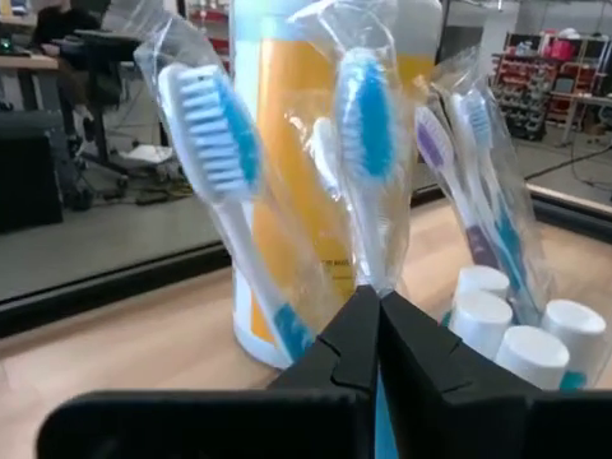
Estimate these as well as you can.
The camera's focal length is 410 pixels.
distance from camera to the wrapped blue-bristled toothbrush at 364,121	124mm.
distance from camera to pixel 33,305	287mm.
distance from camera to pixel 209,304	334mm.
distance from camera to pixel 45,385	248mm.
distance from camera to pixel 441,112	192mm.
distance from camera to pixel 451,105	191mm.
